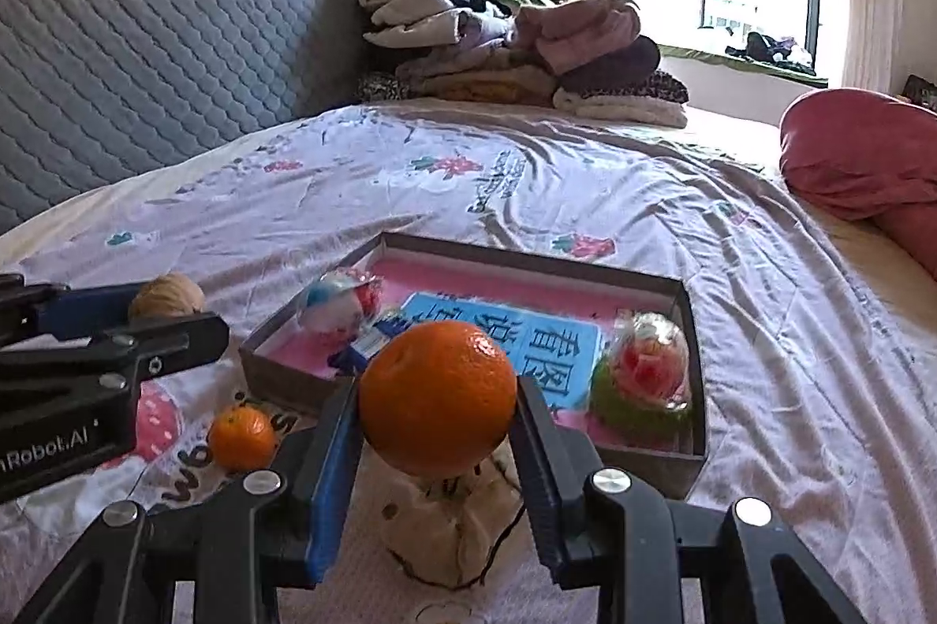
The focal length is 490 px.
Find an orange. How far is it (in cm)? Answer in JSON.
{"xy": [441, 388], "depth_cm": 9.9}
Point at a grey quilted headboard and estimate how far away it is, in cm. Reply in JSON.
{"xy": [117, 42], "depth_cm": 67.5}
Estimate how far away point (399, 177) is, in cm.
70.1
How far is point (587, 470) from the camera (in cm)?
7.9
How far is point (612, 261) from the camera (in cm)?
50.0
